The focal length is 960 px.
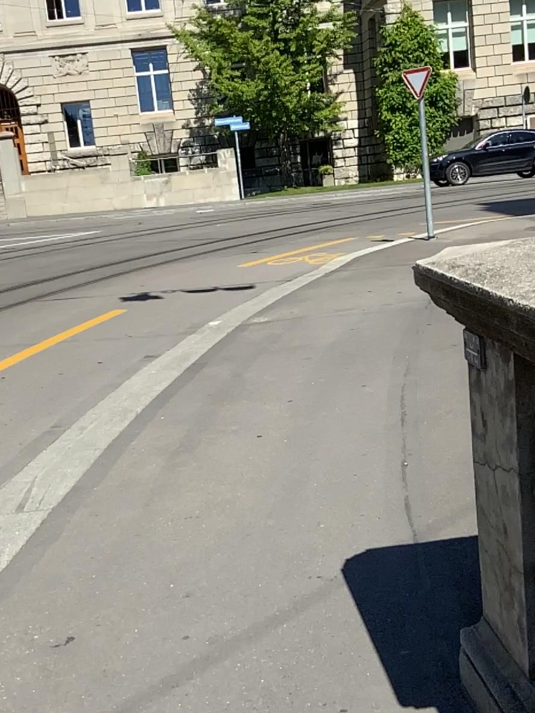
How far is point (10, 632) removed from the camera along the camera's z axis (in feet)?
9.56

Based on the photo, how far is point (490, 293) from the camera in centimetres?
164

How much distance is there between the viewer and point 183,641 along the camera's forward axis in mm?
2724

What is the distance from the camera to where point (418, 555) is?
3142mm

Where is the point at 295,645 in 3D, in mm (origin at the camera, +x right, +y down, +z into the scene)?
(77, 792, 2633)

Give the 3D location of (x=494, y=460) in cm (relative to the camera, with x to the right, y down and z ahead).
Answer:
(46, 21, 196)

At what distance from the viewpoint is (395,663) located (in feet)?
8.22

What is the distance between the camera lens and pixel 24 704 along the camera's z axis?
2503 mm

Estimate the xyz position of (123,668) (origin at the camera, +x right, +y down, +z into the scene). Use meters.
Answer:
(-0.39, 0.85, 2.62)

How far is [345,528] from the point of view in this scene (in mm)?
3514

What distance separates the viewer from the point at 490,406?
1956 millimetres

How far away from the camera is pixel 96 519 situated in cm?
380
